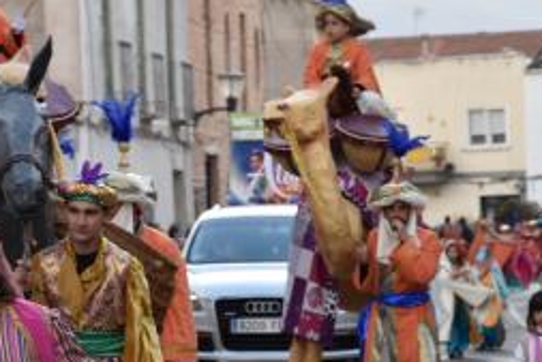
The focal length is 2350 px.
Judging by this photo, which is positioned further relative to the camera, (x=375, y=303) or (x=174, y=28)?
(x=174, y=28)

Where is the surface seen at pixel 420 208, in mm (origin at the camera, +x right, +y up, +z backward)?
(988, -184, -15532)

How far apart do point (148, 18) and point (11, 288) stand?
44267 mm

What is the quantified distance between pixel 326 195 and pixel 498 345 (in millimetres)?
15970

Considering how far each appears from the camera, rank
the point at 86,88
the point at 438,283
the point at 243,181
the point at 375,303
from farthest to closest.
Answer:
the point at 86,88
the point at 243,181
the point at 438,283
the point at 375,303

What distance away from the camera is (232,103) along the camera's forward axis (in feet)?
156

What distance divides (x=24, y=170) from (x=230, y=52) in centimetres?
5104

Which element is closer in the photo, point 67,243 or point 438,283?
point 67,243

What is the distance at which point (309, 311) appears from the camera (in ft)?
50.5

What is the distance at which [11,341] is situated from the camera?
717 cm

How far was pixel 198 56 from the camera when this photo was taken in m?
57.2

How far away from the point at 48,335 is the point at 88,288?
3.03 metres

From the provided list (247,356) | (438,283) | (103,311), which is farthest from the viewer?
(438,283)

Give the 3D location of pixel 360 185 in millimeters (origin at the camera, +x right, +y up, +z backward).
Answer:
(588, -28, -15397)

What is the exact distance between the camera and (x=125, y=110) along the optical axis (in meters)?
13.4

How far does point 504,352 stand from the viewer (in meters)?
30.1

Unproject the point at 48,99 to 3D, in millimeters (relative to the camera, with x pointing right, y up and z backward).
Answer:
(-1196, 438, -12603)

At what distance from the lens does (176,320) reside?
1257 centimetres

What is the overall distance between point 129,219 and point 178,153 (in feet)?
138

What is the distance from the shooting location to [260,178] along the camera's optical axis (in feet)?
95.0

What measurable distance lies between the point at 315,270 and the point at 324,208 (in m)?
0.62

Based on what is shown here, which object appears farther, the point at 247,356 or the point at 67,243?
the point at 247,356

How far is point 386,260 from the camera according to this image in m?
15.3
